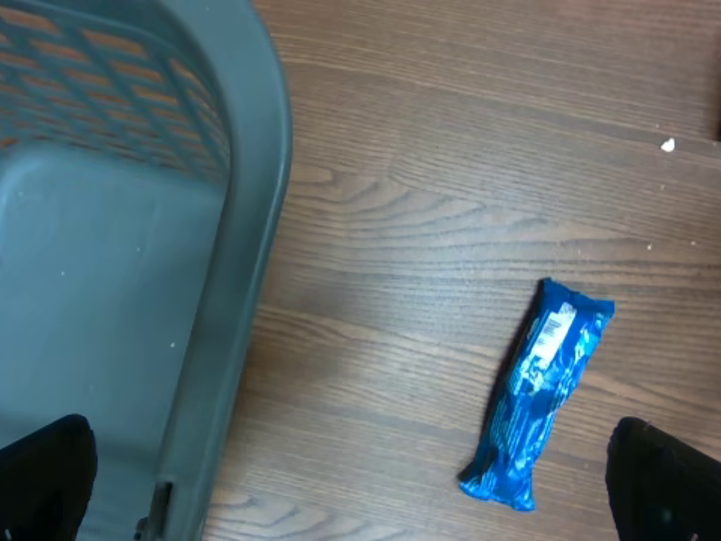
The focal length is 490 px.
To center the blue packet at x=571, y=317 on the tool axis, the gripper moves 18.0cm to the right and 13.0cm down.
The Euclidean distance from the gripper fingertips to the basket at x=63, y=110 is 30.9cm.
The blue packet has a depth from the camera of 38.5cm.
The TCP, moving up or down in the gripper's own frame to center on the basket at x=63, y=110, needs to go 2.9cm up.
